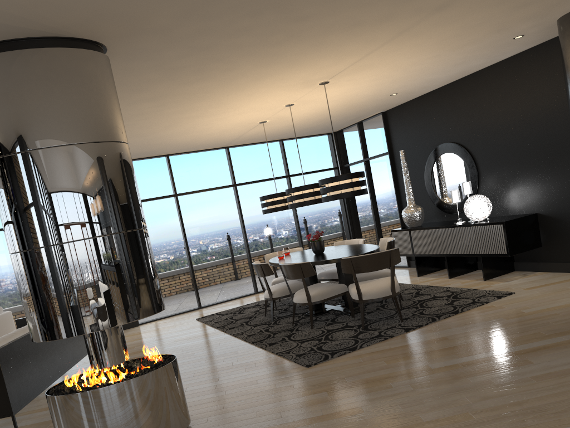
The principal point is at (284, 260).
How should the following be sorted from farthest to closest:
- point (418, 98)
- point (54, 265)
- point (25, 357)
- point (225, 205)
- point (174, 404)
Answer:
point (225, 205) > point (418, 98) > point (25, 357) > point (174, 404) > point (54, 265)

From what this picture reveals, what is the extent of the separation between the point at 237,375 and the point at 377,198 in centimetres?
547

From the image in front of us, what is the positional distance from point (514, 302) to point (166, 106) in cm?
423

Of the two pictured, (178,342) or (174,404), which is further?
(178,342)

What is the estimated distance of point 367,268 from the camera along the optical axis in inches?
203

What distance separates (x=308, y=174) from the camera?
9593 millimetres

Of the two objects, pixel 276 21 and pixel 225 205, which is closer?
pixel 276 21

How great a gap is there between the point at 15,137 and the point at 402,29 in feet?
10.4

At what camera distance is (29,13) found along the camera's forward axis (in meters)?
2.68

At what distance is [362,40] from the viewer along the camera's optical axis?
169 inches

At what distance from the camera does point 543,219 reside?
6174mm

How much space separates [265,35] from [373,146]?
5.43 meters

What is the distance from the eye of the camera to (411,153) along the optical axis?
8031 millimetres

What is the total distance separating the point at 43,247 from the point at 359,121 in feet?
23.0

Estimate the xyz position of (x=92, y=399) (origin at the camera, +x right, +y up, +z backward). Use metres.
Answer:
(-1.24, -0.89, -3.17)

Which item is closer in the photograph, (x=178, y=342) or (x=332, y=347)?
(x=332, y=347)

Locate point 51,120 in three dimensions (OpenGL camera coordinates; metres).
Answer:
(-1.44, 0.86, -3.02)

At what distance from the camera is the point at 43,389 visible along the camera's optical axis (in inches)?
185

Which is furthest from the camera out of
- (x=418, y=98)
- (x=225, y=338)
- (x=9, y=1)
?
(x=418, y=98)

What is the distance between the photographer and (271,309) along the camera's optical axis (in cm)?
647

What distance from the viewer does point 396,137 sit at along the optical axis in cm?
827

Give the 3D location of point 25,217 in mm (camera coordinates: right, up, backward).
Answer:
(-1607, 273, -3048)

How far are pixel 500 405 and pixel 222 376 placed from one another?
2.53 meters
